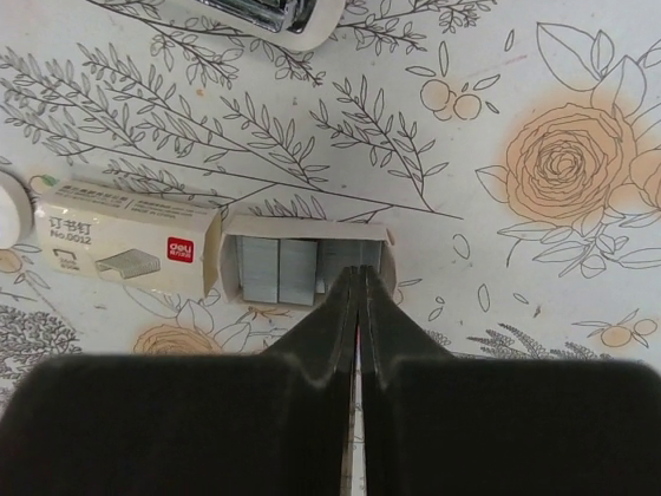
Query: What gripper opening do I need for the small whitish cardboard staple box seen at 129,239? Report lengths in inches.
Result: My estimate is 1.2 inches.
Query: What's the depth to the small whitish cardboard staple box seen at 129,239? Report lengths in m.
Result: Around 0.147 metres.
